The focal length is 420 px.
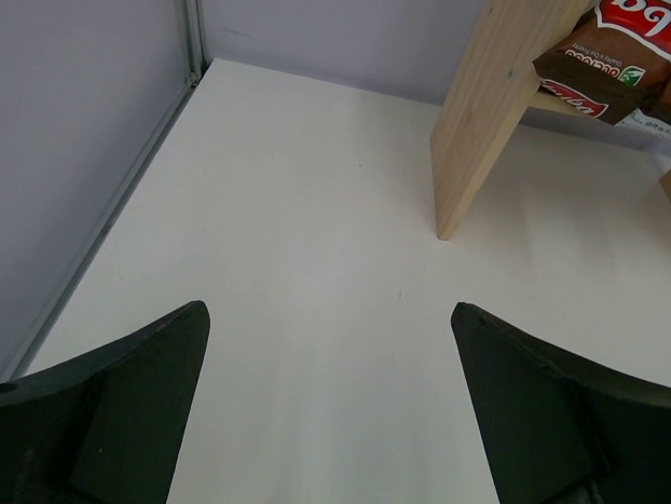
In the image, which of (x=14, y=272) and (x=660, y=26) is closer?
(x=660, y=26)

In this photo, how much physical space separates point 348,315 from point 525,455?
0.356 metres

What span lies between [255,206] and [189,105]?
0.216 meters

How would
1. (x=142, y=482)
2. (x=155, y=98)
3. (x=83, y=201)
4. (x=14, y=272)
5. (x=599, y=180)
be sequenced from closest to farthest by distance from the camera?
(x=142, y=482) < (x=14, y=272) < (x=83, y=201) < (x=155, y=98) < (x=599, y=180)

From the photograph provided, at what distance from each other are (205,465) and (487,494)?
24.5cm

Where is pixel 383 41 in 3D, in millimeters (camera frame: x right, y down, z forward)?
(74, -323, 644)

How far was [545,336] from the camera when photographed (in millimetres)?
467

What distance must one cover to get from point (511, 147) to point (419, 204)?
8.80 inches

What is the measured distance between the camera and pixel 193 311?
133 millimetres

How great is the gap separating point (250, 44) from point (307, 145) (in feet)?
0.717

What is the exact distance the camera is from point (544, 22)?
0.339 meters

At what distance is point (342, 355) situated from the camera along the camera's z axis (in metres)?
0.420

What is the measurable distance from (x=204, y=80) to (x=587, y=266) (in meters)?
0.612

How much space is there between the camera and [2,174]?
350 millimetres

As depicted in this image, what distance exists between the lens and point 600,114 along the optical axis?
0.348 m

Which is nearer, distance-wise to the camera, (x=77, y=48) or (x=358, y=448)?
(x=358, y=448)

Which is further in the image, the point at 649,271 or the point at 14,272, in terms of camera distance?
the point at 649,271

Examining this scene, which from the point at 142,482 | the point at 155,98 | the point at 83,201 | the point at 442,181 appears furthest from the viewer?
the point at 155,98

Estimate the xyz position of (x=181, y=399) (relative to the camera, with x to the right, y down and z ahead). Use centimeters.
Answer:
(-4.5, 4.3, 12.2)

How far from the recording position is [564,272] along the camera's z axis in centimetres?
52.6

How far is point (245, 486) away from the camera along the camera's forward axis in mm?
342

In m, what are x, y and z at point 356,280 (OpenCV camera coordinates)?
(0.024, 0.032, 0.476)

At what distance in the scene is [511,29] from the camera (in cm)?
40.3
